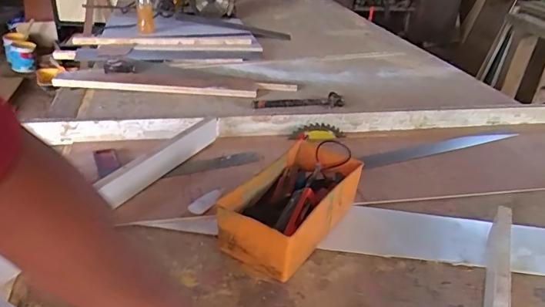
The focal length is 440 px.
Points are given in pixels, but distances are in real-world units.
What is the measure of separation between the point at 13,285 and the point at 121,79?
0.772 meters

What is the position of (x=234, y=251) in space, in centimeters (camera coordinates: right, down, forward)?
(-5.4, 13.7, 62.2)

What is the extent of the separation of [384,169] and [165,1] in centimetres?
136.6

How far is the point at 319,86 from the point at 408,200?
539mm

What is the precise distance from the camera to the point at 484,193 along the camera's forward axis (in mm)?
837

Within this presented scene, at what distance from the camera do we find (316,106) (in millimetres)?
1156

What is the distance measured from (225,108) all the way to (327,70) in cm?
46.5

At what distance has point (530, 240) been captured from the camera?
27.77 inches

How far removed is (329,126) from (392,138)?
165 mm

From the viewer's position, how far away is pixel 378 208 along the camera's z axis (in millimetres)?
768

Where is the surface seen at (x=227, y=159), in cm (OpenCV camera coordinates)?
(-8.8, 1.1, 86.7)

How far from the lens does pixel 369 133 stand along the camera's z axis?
104.4 centimetres

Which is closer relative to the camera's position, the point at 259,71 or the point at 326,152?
the point at 326,152

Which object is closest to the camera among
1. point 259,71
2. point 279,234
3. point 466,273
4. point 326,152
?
point 279,234

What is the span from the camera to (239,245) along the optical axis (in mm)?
612

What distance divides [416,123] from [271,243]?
64.5cm

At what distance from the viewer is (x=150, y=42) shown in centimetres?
150.0

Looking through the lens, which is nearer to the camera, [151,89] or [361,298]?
[361,298]

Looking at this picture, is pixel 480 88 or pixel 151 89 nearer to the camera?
pixel 151 89

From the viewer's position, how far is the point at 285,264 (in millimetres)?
568

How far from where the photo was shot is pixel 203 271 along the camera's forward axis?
1.999 feet

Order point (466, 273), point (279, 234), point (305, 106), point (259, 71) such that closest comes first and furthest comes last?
1. point (279, 234)
2. point (466, 273)
3. point (305, 106)
4. point (259, 71)

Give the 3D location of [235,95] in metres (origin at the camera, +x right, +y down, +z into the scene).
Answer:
(-0.096, -0.153, 1.165)
